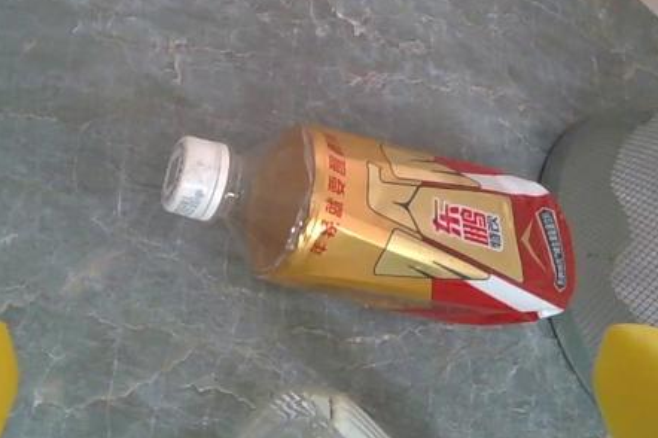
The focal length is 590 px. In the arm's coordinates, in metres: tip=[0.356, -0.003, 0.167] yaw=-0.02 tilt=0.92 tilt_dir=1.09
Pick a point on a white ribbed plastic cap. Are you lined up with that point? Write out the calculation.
White ribbed plastic cap: pixel (200, 166)
Spot straight below the gripper: (101, 348)
Gap right in the image ≈ 0.020 m
Gap up in the image ≈ 0.061 m
Image right, in the arm's axes = (cos(yaw), sin(yaw)) = (cos(-0.02), sin(-0.02)) = (1.000, -0.020)
Image up, in the arm's axes = (-sin(yaw), cos(yaw)) = (0.020, 1.000)
Move = gap right · image right + gap up · image up = 0.020 · (1.000, -0.020) + 0.061 · (0.020, 1.000) = (0.021, 0.061) m
Target = tip + move = (0.356, -0.003) + (0.021, 0.061) = (0.377, 0.058) m
Length of the move = √(0.021² + 0.061²) = 0.065 m
Lined up (within 0.02 m)? 0.065 ≥ 0.02, so no
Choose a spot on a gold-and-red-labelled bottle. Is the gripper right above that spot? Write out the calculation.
Gold-and-red-labelled bottle: pixel (378, 222)
Spot straight below the gripper: (101, 348)
Gap right in the image ≈ 0.084 m
Gap up in the image ≈ 0.044 m
Image right, in the arm's axes = (cos(yaw), sin(yaw)) = (cos(-0.02), sin(-0.02)) = (1.000, -0.020)
Image up, in the arm's axes = (-sin(yaw), cos(yaw)) = (0.020, 1.000)
Move = gap right · image right + gap up · image up = 0.084 · (1.000, -0.020) + 0.044 · (0.020, 1.000) = (0.085, 0.042) m
Target = tip + move = (0.356, -0.003) + (0.085, 0.042) = (0.441, 0.039) m
Length of the move = √(0.085² + 0.042²) = 0.095 m
Lined up (within 0.02 m)? 0.095 ≥ 0.02, so no
